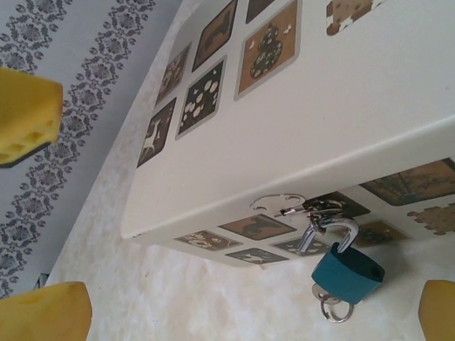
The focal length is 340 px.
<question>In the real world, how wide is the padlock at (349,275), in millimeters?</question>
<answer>Roughly 25 millimeters.</answer>
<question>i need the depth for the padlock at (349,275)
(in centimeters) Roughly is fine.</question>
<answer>Roughly 14 centimeters.</answer>
